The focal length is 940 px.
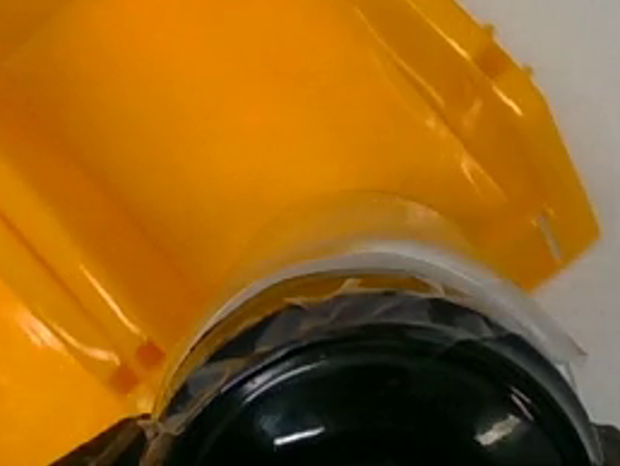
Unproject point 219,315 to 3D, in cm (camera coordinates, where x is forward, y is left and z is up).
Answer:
(13.0, 1.2, -1.2)

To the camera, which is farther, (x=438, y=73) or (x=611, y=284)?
(x=611, y=284)

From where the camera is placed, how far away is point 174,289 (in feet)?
0.979

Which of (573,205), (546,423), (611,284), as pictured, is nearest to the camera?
(546,423)

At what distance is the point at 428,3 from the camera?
24.0cm

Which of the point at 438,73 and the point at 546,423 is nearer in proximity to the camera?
the point at 546,423

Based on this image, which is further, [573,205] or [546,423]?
[573,205]

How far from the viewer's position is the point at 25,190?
251mm

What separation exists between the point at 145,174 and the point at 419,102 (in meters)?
0.093

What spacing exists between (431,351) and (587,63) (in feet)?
0.741

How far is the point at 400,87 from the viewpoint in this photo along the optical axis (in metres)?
0.309

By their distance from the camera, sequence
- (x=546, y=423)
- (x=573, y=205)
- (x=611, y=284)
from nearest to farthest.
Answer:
(x=546, y=423)
(x=573, y=205)
(x=611, y=284)

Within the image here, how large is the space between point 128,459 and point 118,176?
0.201 metres

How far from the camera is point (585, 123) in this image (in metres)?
0.308

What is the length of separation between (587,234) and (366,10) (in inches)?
3.65

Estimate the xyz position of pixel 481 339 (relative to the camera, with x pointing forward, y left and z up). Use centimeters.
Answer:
(11.1, -2.1, -1.3)

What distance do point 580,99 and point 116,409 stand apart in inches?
7.29

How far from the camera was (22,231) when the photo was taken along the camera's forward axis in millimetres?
249

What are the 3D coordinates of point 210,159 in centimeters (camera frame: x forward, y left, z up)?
(31.7, 3.2, 2.3)

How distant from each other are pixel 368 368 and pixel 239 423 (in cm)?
1.6

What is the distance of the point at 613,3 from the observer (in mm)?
308

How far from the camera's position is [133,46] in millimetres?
320

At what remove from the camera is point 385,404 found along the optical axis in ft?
0.349
